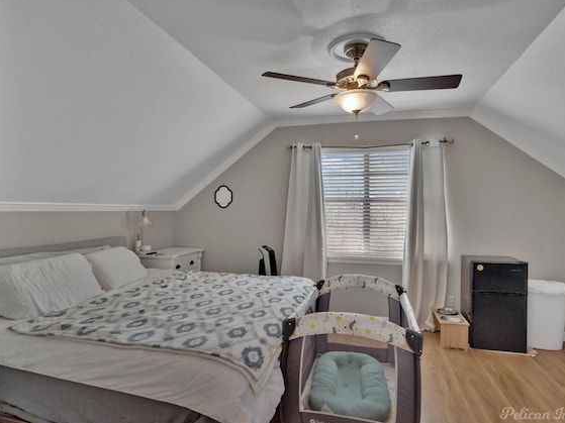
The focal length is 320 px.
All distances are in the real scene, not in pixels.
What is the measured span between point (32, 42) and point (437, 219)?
347 cm

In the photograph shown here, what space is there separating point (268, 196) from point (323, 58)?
6.67 feet

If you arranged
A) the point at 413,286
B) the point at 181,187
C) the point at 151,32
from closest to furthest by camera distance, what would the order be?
the point at 151,32, the point at 413,286, the point at 181,187

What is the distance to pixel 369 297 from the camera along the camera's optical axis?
3627mm

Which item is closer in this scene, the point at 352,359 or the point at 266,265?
the point at 352,359

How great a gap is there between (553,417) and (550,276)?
1.65 m

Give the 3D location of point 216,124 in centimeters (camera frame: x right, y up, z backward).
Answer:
(-65, 87, -322)

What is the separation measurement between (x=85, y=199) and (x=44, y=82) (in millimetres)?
1452

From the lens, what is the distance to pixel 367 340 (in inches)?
122

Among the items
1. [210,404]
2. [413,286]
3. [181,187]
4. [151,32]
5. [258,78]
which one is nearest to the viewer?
[210,404]

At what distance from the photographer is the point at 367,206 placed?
3.69 m

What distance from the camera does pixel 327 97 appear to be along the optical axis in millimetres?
2069

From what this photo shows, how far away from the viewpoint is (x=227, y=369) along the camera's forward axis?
1.43 metres

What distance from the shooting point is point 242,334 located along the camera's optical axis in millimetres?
1718

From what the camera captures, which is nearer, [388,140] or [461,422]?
[461,422]

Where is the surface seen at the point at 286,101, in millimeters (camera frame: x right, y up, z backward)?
(43, 1085, -3162)

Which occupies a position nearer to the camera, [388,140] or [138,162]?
[138,162]

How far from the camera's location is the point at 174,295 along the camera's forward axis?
247 cm

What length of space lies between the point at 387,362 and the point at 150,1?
2667 mm

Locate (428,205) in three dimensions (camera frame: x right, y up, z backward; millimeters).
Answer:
(1553, 65, -3397)

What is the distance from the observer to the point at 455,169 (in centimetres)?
340

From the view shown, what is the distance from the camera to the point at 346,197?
3.76m

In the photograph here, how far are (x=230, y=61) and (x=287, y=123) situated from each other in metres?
1.65
